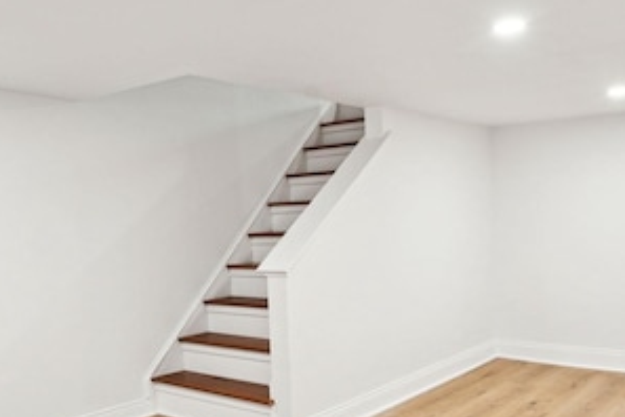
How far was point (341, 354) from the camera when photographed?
3.33 meters

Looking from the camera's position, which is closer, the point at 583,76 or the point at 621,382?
the point at 583,76

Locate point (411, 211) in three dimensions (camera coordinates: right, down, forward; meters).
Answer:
(0.62, 0.03, 4.02)

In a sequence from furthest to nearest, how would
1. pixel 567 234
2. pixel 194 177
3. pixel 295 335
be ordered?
pixel 567 234 → pixel 194 177 → pixel 295 335

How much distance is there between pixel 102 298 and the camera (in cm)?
325

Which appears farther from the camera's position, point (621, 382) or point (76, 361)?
point (621, 382)

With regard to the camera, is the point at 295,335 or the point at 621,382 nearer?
the point at 295,335

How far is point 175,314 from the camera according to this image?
369 cm

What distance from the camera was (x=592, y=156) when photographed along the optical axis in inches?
177

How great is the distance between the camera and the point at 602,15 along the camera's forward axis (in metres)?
2.23

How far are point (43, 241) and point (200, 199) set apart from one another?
1077mm

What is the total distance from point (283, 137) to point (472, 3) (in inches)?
98.9

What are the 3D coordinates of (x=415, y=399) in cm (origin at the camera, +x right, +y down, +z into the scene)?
(62, 116, 378)

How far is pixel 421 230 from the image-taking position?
162 inches

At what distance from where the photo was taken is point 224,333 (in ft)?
12.4

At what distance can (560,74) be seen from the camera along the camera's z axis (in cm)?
313

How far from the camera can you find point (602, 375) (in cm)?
424

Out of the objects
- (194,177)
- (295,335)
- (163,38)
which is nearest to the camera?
(163,38)

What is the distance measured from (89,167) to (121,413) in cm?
133

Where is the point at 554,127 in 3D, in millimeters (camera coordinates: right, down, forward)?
(1722, -563, 4669)

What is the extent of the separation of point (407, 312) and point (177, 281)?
4.63ft

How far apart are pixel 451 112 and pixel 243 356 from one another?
6.64 feet

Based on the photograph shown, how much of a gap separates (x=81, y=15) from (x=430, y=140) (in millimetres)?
2703
